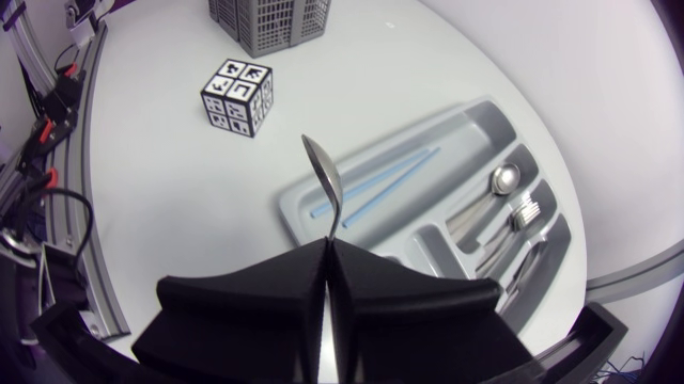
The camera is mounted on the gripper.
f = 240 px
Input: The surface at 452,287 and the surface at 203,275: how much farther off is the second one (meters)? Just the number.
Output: 0.161
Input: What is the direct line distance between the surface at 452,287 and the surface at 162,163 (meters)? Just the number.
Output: 0.302
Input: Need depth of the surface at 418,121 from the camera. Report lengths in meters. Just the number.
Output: 0.331
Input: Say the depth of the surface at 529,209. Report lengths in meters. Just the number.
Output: 0.284
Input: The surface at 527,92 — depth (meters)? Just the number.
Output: 0.469
